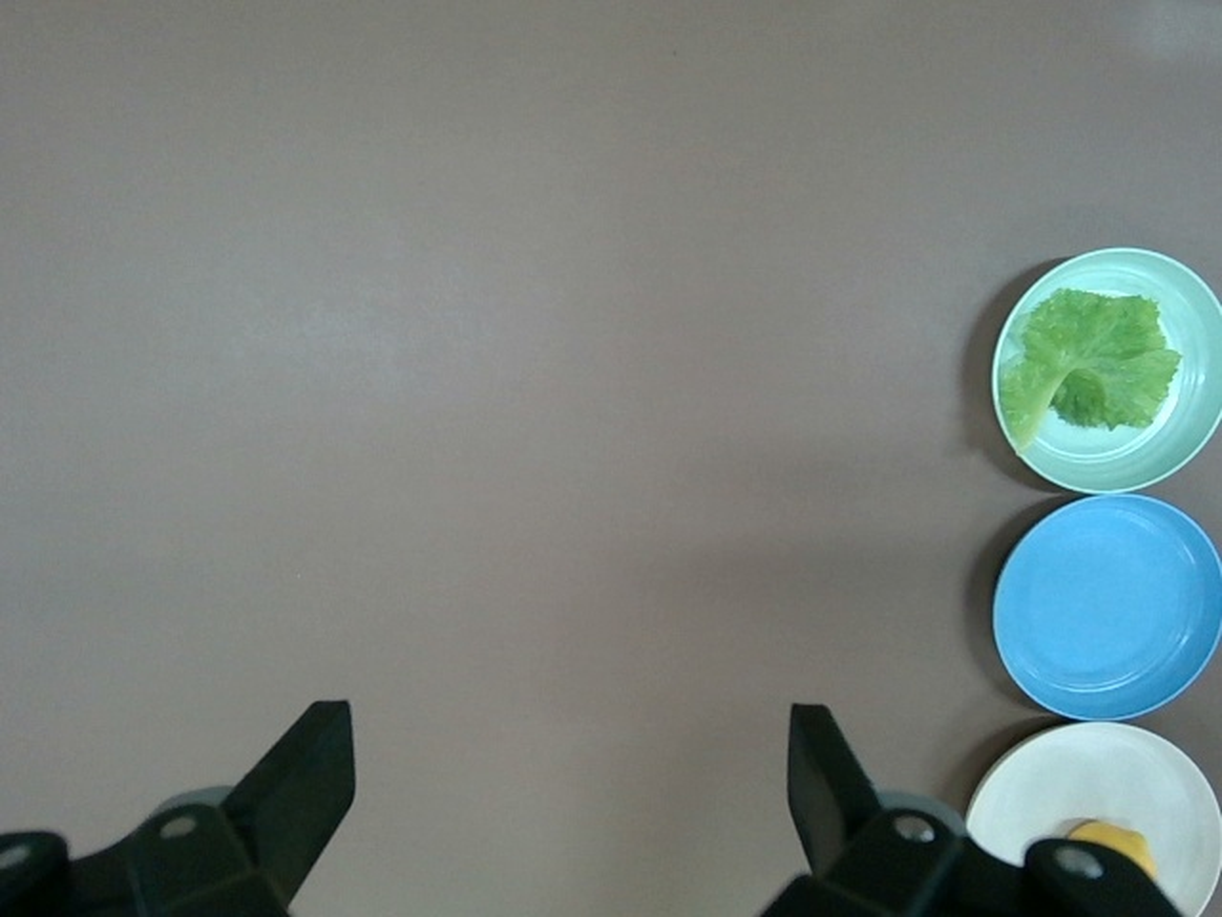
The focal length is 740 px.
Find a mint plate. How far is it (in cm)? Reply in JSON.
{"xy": [1146, 459], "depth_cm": 61.4}
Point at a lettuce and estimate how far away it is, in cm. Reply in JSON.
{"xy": [1089, 363], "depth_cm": 59.9}
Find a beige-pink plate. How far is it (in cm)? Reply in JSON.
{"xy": [1125, 776], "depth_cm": 65.2}
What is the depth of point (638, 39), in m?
0.585
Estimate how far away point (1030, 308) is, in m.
0.602
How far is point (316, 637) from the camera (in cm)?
63.9
